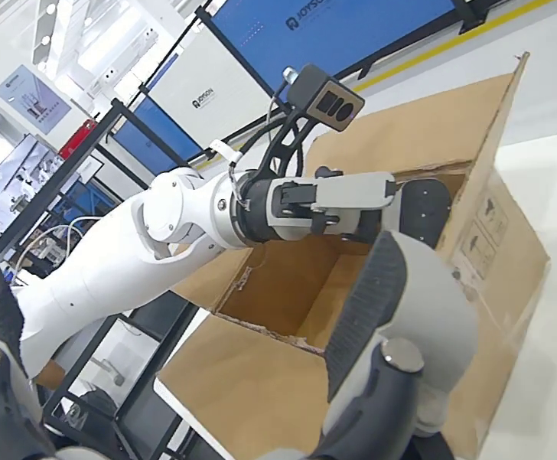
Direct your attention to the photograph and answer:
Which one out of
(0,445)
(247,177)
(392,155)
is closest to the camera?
(0,445)

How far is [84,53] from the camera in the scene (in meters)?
4.63

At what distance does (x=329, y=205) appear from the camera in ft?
0.79

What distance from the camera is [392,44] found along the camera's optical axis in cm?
240.0

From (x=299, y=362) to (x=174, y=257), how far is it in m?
0.16

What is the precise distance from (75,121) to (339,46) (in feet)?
10.78

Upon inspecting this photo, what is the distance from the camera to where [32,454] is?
0.06 meters

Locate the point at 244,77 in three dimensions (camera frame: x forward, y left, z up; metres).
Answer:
(3.010, 0.284, 1.213)

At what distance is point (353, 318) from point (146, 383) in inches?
46.93

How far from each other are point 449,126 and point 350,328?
15.83 inches

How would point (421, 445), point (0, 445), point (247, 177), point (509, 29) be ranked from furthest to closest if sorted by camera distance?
1. point (509, 29)
2. point (247, 177)
3. point (421, 445)
4. point (0, 445)

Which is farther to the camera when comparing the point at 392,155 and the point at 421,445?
the point at 392,155

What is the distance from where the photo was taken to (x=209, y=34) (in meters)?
2.84

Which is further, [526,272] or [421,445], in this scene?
[526,272]

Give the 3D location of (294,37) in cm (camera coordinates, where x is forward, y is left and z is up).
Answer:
(260.3, -11.2, 131.2)

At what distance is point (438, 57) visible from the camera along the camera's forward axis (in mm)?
2140

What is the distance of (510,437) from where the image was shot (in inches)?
14.92

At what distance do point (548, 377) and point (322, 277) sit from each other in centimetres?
33.5

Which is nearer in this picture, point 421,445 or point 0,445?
point 0,445

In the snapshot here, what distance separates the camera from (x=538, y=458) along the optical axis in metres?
0.35

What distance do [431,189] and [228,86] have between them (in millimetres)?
3125

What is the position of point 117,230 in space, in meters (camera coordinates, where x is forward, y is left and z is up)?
(0.370, 0.171, -0.006)

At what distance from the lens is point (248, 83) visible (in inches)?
119.89
